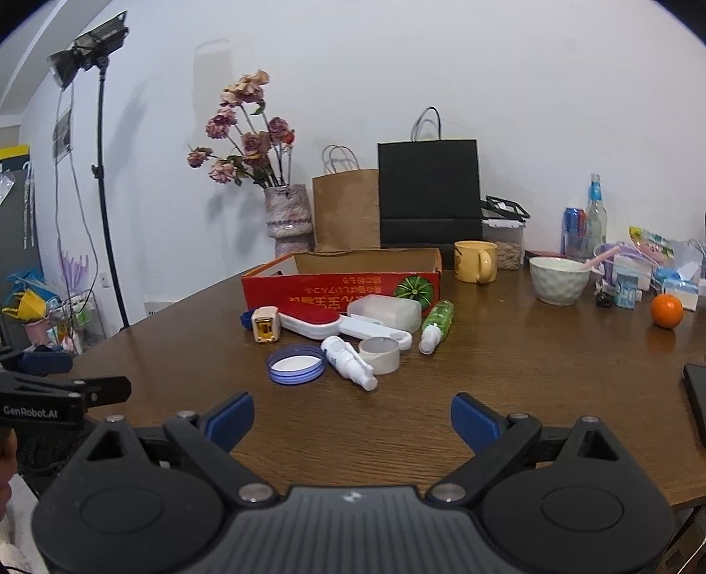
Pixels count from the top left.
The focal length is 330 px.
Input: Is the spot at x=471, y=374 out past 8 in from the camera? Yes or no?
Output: Yes.
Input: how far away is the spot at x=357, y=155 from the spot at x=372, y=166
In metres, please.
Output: 0.057 m.
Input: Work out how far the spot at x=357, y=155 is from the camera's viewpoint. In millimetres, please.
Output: 862 mm.
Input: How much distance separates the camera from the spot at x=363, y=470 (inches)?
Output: 8.8 in.
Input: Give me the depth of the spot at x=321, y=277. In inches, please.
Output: 19.7 in.
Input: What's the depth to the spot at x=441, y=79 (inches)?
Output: 27.8 in.
